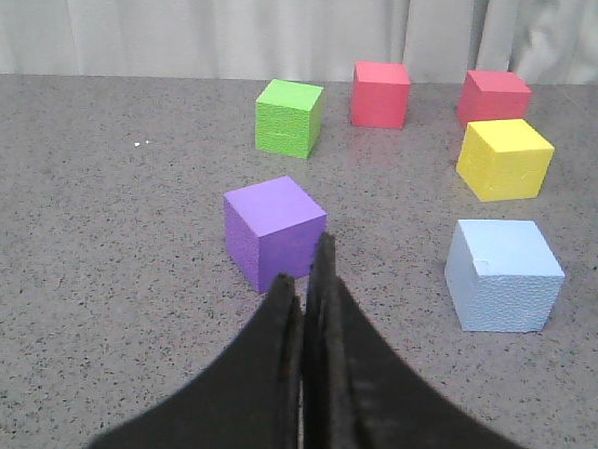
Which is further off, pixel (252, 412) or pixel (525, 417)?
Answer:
pixel (525, 417)
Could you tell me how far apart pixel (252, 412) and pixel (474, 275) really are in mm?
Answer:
335 millimeters
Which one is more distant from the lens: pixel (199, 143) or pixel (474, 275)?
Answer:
pixel (199, 143)
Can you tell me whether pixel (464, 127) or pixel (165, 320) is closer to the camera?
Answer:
pixel (165, 320)
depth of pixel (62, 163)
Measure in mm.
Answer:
547 millimeters
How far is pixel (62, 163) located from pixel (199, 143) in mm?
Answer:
140 millimeters
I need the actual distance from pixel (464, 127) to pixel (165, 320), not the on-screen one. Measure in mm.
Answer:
438 millimeters
